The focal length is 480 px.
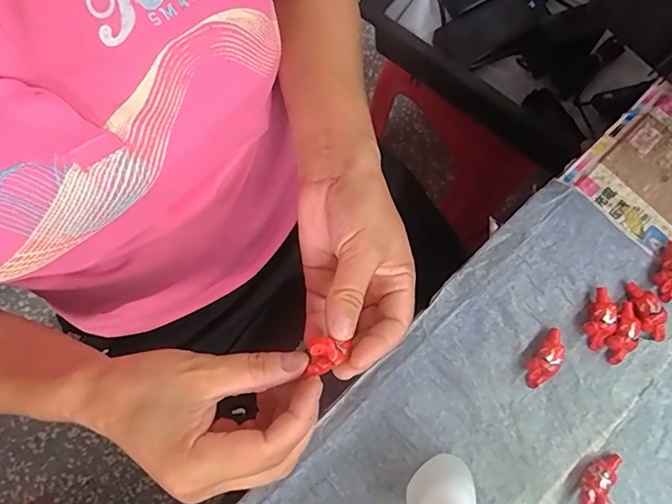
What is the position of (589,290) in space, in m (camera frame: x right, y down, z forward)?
(0.182, 0.028, 0.336)

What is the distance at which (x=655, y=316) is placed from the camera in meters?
0.320

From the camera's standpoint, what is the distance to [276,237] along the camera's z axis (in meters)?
0.425

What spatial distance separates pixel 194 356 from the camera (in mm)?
266

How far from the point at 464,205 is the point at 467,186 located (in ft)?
0.104

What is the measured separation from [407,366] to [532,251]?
0.405 feet

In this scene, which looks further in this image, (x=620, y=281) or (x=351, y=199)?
(x=620, y=281)

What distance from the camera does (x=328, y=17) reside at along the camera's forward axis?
36.0 cm

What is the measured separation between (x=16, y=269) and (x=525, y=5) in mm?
677

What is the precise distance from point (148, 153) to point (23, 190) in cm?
6.1

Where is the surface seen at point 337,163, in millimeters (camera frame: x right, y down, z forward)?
(1, -58, 312)

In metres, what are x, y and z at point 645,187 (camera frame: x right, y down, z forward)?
(0.232, -0.049, 0.349)

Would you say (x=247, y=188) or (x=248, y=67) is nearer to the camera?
(x=248, y=67)

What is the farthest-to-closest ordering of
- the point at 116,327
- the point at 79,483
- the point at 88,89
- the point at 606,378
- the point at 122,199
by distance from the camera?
the point at 79,483 > the point at 116,327 > the point at 606,378 > the point at 122,199 > the point at 88,89

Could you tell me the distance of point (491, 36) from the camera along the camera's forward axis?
0.631 meters

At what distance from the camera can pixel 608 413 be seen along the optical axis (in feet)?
1.051

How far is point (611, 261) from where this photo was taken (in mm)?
338

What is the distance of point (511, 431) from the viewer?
321 mm

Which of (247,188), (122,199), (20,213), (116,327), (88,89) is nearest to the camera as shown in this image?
(88,89)

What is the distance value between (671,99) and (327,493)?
1.271 ft

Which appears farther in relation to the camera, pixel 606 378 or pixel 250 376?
pixel 606 378

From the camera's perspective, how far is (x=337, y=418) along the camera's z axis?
331mm

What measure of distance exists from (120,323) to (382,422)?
25.2 cm
